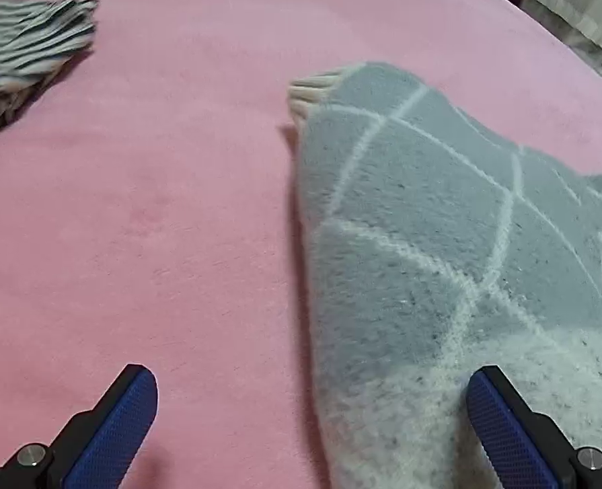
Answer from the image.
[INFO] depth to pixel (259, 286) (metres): 0.191
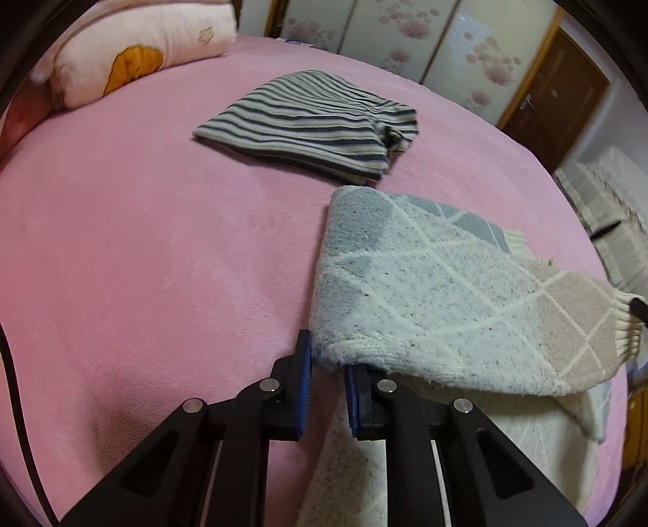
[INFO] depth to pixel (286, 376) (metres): 0.084
